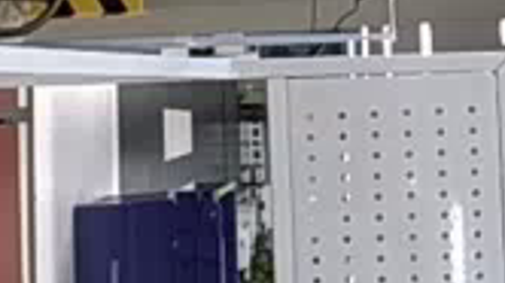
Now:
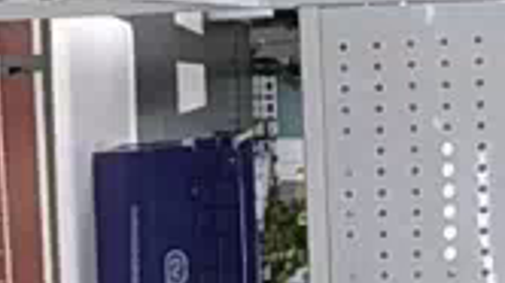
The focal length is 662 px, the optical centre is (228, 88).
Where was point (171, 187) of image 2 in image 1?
[152, 241]
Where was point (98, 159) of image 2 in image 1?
[80, 213]
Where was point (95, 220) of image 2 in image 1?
[75, 275]
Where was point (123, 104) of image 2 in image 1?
[105, 157]
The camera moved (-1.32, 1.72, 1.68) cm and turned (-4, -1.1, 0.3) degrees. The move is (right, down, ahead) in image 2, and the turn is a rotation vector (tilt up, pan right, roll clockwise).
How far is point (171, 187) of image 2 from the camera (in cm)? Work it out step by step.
Match in image 1: (152, 241)
Lens distortion: small
With the camera's turn undone = (152, 241) rotated by (4, 1.1, -0.3) degrees = (166, 193)
Parallax in y = 193 - 187 = 6 px, too small to triangulate
Depth ≈ 140.4 cm
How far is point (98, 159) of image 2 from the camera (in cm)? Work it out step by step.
Match in image 1: (80, 213)
Lens distortion: small
With the camera's turn undone = (80, 213) rotated by (4, 1.1, -0.3) degrees = (95, 166)
Parallax in y = 166 - 159 = 7 px, too small to triangulate
Depth ≈ 144.1 cm
